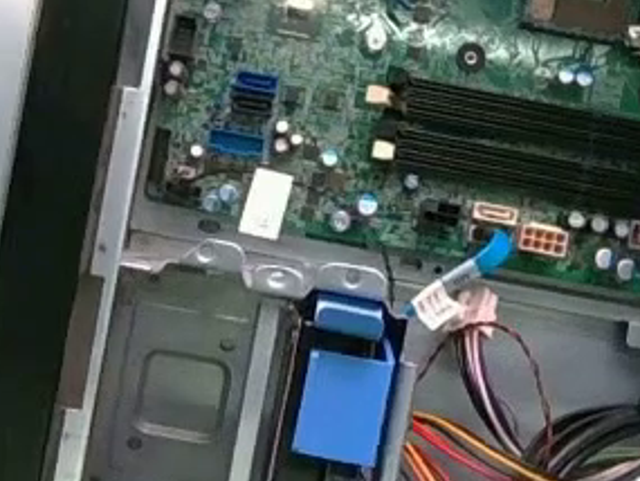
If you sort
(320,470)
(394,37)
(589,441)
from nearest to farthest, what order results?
1. (320,470)
2. (589,441)
3. (394,37)

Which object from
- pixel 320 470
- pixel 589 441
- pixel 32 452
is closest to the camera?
pixel 32 452

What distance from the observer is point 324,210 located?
1.178ft

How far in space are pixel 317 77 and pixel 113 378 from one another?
150 millimetres

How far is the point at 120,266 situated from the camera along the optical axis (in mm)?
214

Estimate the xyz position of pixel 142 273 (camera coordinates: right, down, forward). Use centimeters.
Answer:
(-4.4, 0.8, 21.6)

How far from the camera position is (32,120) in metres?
0.199

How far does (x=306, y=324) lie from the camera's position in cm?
22.1

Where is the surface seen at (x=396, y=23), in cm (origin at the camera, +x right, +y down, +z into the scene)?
(3.0, -8.6, 36.1)

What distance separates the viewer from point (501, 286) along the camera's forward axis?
0.372m

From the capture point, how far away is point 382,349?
0.228 meters

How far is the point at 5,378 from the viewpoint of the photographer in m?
0.198

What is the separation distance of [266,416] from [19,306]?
0.219 feet

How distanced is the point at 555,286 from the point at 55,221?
0.235 m

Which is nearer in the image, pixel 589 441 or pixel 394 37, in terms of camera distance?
pixel 589 441

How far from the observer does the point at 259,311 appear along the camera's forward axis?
221 mm

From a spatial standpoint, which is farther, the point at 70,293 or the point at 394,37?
the point at 394,37

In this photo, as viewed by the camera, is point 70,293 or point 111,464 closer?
point 70,293

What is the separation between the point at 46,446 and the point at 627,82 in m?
0.274

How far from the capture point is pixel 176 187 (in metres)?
0.350

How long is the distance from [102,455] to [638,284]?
0.760 feet

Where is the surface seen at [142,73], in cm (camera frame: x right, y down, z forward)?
(-4.1, -3.9, 20.7)

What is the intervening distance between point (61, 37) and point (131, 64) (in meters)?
0.017
